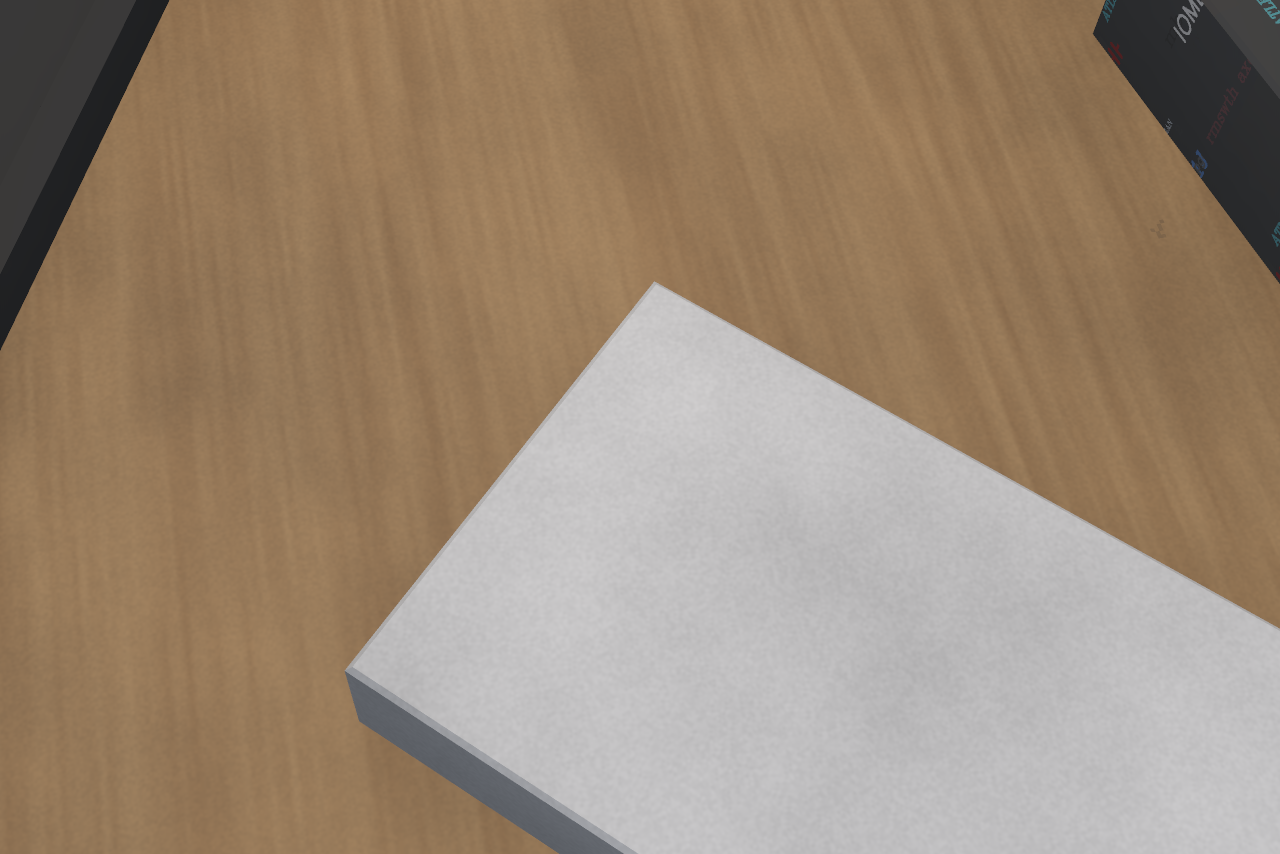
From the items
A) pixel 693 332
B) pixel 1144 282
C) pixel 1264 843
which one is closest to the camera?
pixel 1264 843

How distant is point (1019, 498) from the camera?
24.4cm

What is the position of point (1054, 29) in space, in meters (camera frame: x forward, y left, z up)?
(0.317, -0.076, 0.073)

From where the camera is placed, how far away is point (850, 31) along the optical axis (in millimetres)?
315

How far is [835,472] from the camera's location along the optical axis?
0.245 meters

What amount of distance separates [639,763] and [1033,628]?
0.187 ft

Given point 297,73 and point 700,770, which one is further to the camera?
point 297,73

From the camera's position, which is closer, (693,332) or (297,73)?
(693,332)

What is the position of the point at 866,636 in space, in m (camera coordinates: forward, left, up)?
(0.232, -0.031, -0.028)

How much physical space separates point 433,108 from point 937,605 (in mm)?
129

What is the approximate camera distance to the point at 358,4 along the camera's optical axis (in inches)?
12.33

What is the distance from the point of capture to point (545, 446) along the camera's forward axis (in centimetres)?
24.5

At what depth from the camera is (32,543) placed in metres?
0.257

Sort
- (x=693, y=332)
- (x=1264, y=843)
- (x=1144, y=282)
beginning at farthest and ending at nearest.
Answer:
(x=1144, y=282)
(x=693, y=332)
(x=1264, y=843)

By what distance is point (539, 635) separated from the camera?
0.231 metres

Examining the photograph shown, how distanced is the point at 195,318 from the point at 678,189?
83 millimetres

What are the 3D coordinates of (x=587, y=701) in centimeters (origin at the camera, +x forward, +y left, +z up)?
(22.6, 0.7, -3.6)

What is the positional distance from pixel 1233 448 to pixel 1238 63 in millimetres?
63

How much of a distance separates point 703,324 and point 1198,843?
9.9cm

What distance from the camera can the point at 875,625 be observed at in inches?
9.18

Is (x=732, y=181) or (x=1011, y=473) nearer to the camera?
(x=1011, y=473)

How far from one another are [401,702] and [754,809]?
4.8cm

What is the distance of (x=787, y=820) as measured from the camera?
8.63 inches
